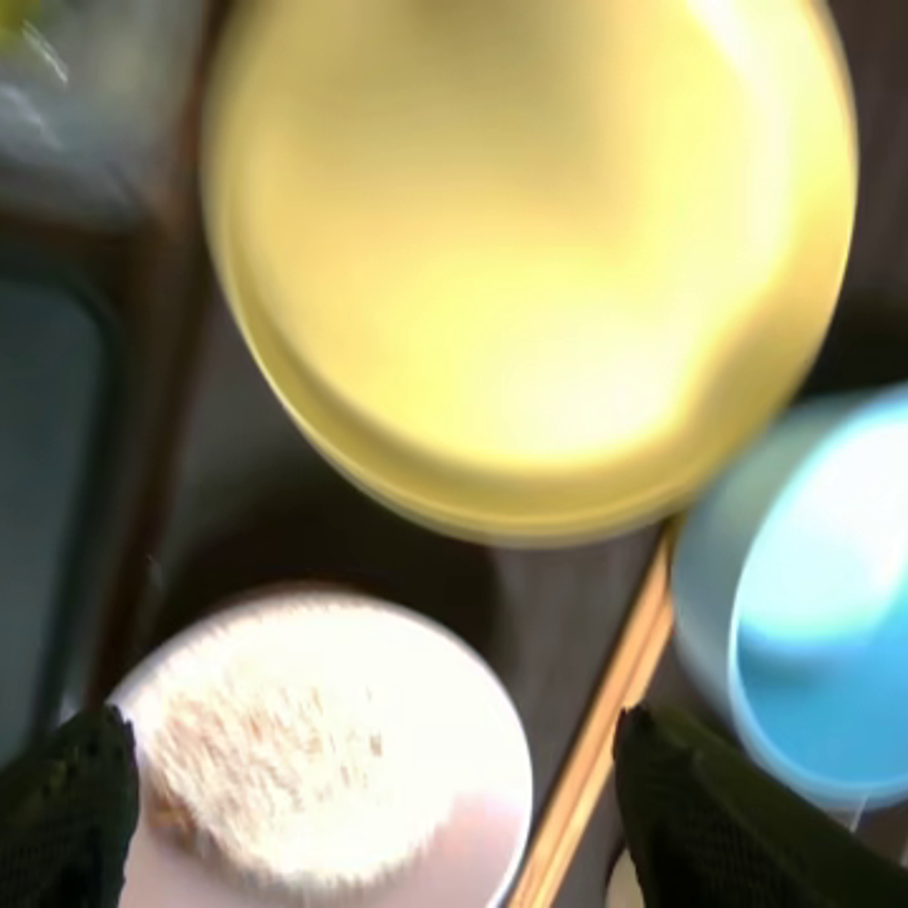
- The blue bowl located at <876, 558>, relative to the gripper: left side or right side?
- right
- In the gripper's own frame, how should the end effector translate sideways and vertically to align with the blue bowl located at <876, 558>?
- right by 17.5 centimeters; down by 8.3 centimeters
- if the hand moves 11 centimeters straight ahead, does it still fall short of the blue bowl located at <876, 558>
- yes
